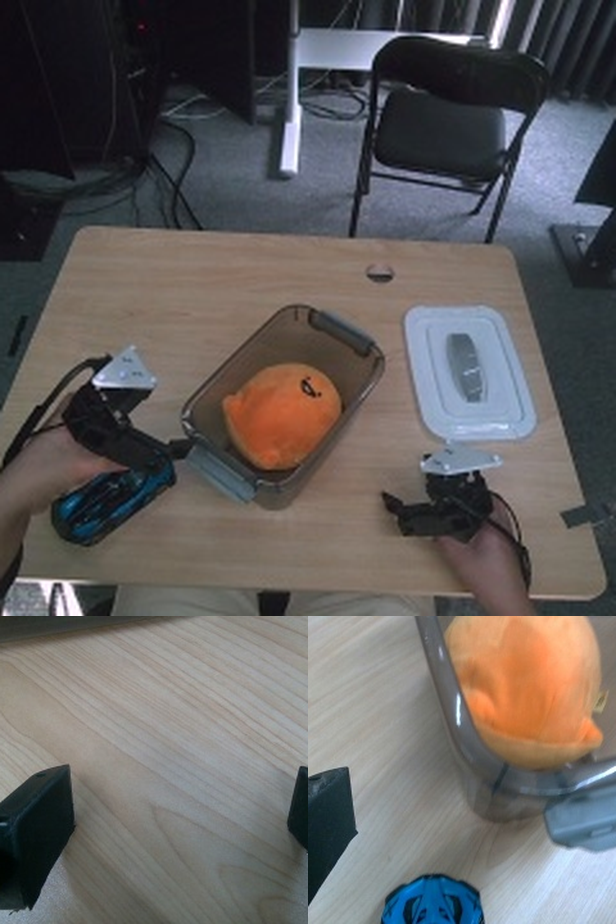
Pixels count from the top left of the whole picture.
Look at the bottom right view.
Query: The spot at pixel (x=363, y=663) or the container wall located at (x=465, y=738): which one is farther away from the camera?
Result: I'd go with the spot at pixel (x=363, y=663).
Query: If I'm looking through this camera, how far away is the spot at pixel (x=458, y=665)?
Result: About 18.0 centimetres.
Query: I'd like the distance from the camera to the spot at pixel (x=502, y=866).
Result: Roughly 21.4 centimetres from the viewpoint.
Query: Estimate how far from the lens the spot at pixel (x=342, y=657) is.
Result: 29.3 centimetres or so.
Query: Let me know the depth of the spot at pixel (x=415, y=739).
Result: The depth is 25.6 centimetres.
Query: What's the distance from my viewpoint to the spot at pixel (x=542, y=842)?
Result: I'd estimate 22.3 centimetres.
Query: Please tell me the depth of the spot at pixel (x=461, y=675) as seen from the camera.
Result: The depth is 17.9 centimetres.
